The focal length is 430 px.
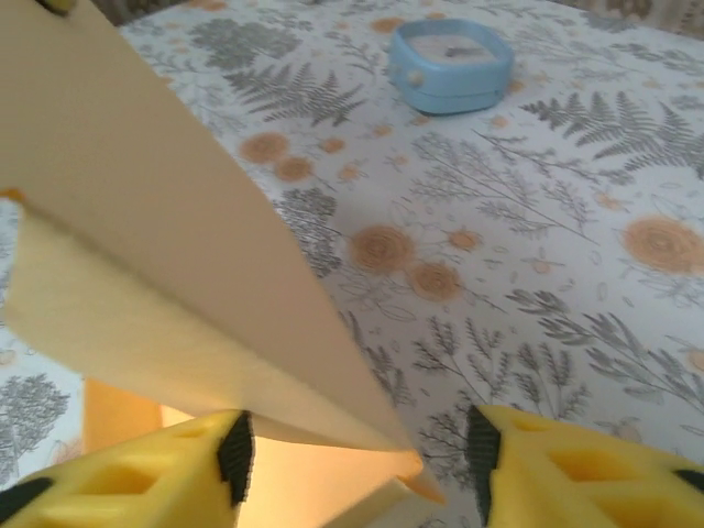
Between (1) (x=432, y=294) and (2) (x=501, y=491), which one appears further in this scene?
(1) (x=432, y=294)

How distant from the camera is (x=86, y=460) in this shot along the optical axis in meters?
0.07

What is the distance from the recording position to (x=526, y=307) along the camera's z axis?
240 mm

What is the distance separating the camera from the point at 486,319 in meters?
0.24

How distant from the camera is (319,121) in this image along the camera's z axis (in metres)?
0.37

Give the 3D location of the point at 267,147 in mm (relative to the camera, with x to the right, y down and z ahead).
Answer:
(-72, -95, 353)

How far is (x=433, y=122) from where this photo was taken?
0.36 meters

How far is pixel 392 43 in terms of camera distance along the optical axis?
35.7 cm

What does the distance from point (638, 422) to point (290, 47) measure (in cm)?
45.3

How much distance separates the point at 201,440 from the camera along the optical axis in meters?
0.07

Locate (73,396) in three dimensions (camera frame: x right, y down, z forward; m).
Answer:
(-0.152, 0.071, 0.228)

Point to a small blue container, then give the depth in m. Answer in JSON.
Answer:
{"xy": [451, 52], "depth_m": 0.357}

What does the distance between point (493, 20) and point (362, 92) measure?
194 mm

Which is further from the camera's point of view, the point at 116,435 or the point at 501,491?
the point at 116,435

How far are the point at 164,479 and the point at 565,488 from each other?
0.06 meters

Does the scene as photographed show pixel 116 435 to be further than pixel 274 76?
No

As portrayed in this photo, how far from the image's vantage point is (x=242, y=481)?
0.284ft

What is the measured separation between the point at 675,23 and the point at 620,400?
0.45m
